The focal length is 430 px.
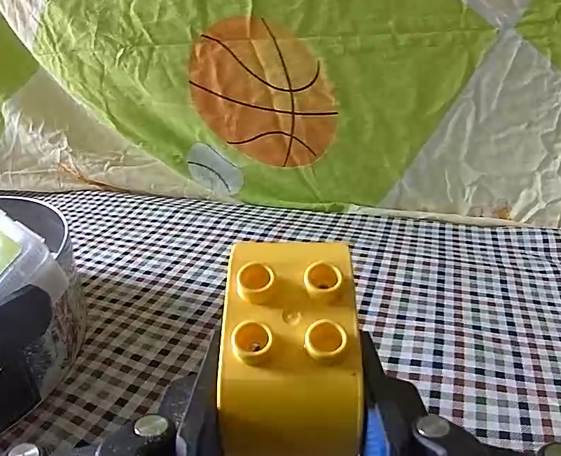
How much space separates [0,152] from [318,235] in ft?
1.565

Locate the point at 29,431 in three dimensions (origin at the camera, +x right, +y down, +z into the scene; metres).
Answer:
(-0.138, 0.110, 0.187)

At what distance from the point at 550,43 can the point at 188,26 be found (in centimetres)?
36.2

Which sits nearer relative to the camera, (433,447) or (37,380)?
(433,447)

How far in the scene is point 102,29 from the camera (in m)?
0.418

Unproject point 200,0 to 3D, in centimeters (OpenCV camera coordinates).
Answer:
(-8.1, -22.9, 38.6)

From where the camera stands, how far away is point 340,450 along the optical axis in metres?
0.087

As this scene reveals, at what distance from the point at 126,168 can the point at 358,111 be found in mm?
294

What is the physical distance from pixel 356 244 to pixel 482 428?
0.225 metres

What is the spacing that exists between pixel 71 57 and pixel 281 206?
313 mm

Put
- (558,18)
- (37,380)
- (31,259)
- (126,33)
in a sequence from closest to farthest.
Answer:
1. (31,259)
2. (37,380)
3. (558,18)
4. (126,33)

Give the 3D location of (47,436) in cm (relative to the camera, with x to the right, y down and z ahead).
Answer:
(-12.5, 11.0, 18.6)

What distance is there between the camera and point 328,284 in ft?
0.340

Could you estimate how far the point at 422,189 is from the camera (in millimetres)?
436

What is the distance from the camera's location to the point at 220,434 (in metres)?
0.087

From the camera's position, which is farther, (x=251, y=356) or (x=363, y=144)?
(x=363, y=144)

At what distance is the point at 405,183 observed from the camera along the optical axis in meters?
0.437

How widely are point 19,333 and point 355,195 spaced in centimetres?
38.4

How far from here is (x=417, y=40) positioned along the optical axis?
36.3cm

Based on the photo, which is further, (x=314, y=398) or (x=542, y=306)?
(x=542, y=306)

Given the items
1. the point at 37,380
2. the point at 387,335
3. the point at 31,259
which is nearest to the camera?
the point at 31,259

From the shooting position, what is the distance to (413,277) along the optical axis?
13.47 inches

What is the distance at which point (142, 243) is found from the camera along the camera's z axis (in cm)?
40.8
